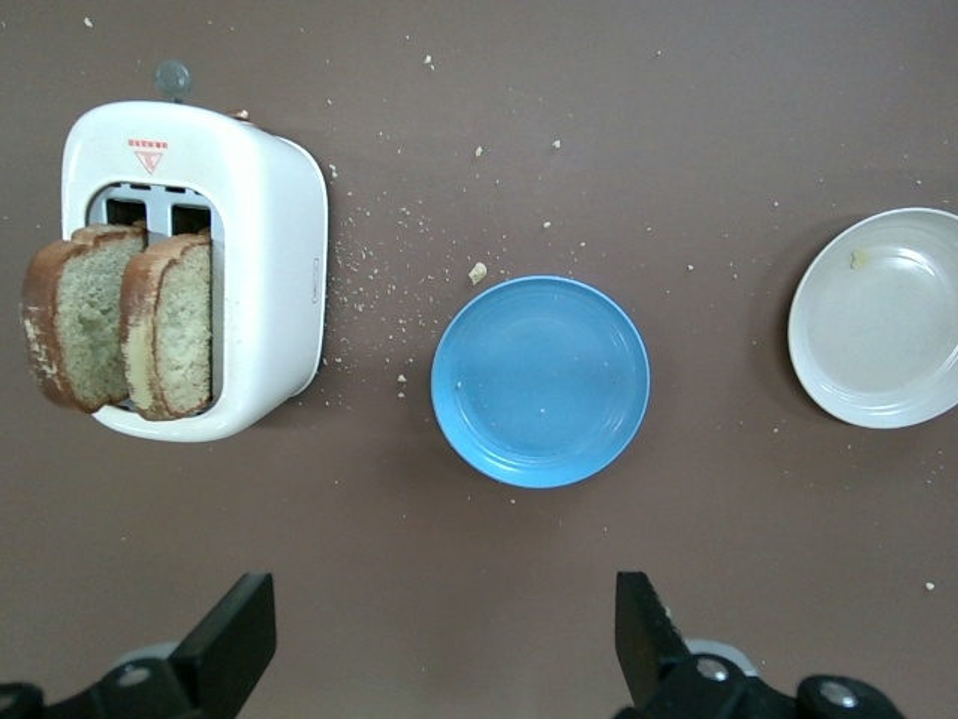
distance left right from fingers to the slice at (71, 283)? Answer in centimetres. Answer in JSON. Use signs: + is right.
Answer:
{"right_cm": -21.8}
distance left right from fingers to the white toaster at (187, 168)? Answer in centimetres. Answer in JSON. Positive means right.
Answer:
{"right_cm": -17.3}
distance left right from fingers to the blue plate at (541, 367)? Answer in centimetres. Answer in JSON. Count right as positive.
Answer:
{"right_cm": 6.3}
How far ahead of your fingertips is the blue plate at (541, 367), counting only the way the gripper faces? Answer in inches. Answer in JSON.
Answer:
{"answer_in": 15.0}
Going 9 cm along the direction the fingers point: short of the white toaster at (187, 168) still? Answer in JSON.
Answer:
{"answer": true}
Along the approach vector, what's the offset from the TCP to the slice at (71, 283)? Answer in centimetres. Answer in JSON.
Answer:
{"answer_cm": 16.1}
